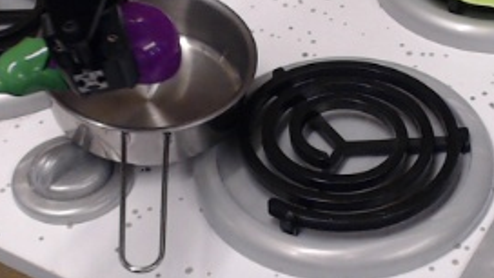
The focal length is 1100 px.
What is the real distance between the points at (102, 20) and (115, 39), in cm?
0.9
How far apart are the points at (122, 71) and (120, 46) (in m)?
0.028
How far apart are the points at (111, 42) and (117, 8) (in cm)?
1.3
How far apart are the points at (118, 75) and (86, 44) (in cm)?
5.2
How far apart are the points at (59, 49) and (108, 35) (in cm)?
1.9
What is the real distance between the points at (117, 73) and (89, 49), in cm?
4.7
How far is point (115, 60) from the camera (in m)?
0.438
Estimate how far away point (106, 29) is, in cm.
40.8
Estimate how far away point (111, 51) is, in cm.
41.9
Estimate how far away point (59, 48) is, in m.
0.411
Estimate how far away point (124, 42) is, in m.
0.417
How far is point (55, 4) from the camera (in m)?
0.395
